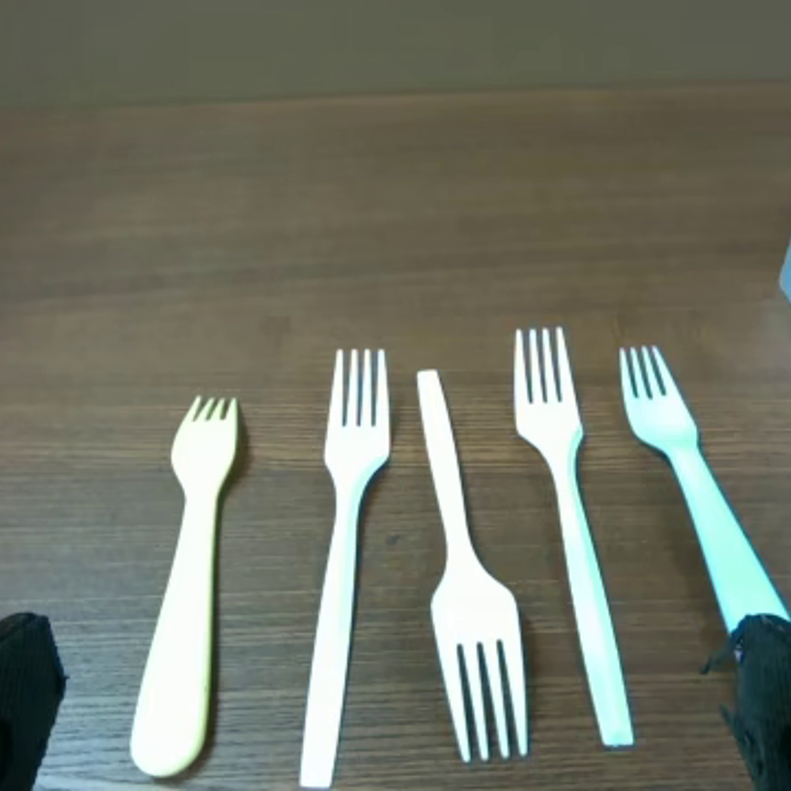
Question: In pixel coordinates, is x of the pale utensil handle located at x=743, y=589 minus x of the white fork located at x=543, y=392 negative or positive?
Answer: positive

Question: Seen from the wrist camera, if a straight sideways move brings the gripper against the pale utensil handle located at x=743, y=589, which side of the pale utensil handle located at x=743, y=589, left or right, gets touched?
Answer: left

Question: Is the statement 'the white fork located at x=543, y=392 is to the right of the gripper, as the camera sees it' false or true?
Answer: true

Question: With scissors working up from the picture's bottom, which of the pale utensil handle located at x=743, y=589 or the white fork located at x=543, y=392 do they reach first?
Answer: the pale utensil handle

Question: Picture a shutter sliding down over the image from the top. Which gets covered first: the white fork located at x=543, y=392 or the pale utensil handle located at x=743, y=589?
Answer: the white fork

